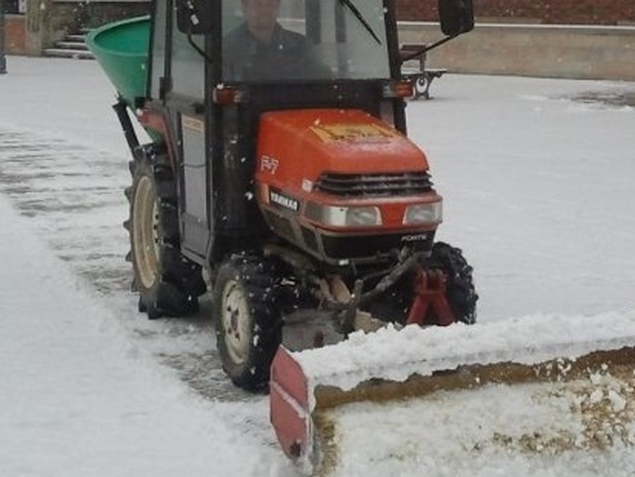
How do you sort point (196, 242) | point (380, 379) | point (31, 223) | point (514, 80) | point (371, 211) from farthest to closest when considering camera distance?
point (514, 80), point (31, 223), point (196, 242), point (371, 211), point (380, 379)

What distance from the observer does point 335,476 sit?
421 cm

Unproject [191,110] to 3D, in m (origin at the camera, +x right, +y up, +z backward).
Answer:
(-0.62, 0.64, -5.98)

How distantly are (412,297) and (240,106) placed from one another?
1233mm

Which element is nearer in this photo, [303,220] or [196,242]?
[303,220]

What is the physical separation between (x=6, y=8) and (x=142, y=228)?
2292 centimetres

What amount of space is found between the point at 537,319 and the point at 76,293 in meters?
3.58

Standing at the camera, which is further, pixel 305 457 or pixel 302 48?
pixel 302 48

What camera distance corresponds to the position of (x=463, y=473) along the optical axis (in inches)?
168

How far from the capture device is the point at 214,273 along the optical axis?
5878mm

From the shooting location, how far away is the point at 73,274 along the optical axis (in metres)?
7.73

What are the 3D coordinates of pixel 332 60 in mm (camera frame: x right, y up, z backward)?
(74, 857, -5773)

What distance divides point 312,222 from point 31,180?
6.81 metres

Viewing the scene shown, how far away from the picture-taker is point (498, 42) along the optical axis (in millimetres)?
22343

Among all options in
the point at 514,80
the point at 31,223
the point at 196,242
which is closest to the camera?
the point at 196,242

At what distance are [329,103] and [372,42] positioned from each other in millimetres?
380

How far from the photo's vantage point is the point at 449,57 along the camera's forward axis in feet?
75.6

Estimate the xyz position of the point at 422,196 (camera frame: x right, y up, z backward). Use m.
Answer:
(0.45, 0.18, -5.10)

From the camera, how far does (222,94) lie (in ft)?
18.0

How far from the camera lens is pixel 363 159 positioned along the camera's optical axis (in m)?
5.00

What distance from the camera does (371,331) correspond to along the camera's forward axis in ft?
16.6

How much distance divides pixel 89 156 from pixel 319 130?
25.9 ft
